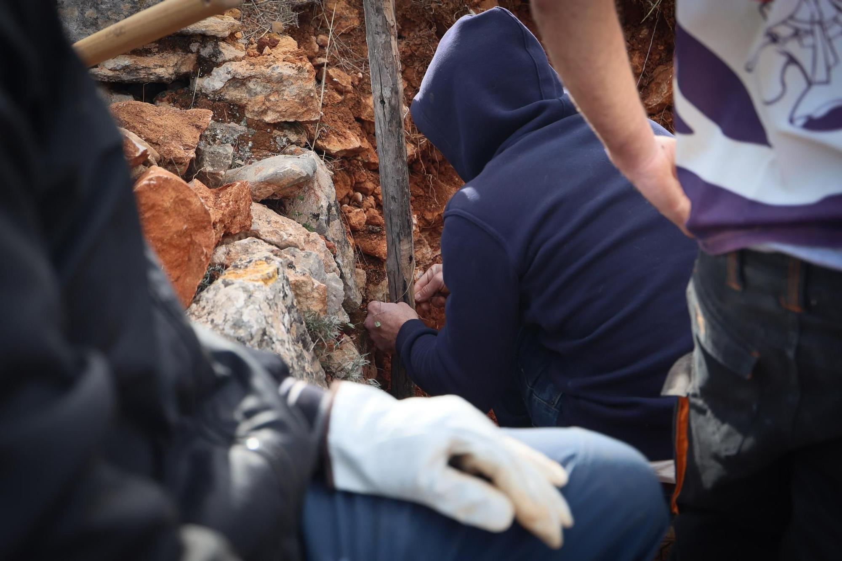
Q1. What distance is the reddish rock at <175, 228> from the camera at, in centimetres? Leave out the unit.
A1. 146

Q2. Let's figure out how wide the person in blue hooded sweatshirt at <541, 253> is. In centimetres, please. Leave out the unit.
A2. 52

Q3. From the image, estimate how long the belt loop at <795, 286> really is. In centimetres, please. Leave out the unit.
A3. 6

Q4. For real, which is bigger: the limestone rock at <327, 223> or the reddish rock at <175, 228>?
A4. limestone rock

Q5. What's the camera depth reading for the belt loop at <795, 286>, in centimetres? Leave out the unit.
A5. 93

